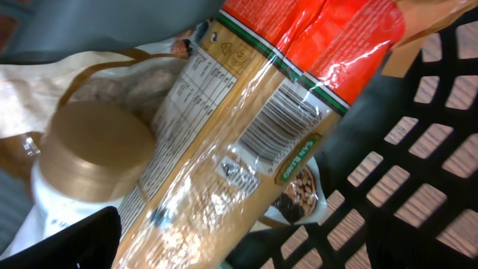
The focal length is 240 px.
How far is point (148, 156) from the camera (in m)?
0.120
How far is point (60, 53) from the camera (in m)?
0.165
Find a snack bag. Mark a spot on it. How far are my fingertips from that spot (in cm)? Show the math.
Where the fingertips would meet: pixel (237, 221), depth: about 9.5 cm
Snack bag: pixel (249, 112), depth: about 10.6 cm
Forward = object depth - fingertip depth = 10.6 - 9.5 = 1.1 cm
Right of the fingertips: about 0.5 cm
Down from the fingertips: about -4.4 cm
Distance = sqrt(forward^2 + right^2 + down^2) = sqrt(1.1^2 + 0.5^2 + (-4.4)^2) = 4.6 cm
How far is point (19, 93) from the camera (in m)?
0.159
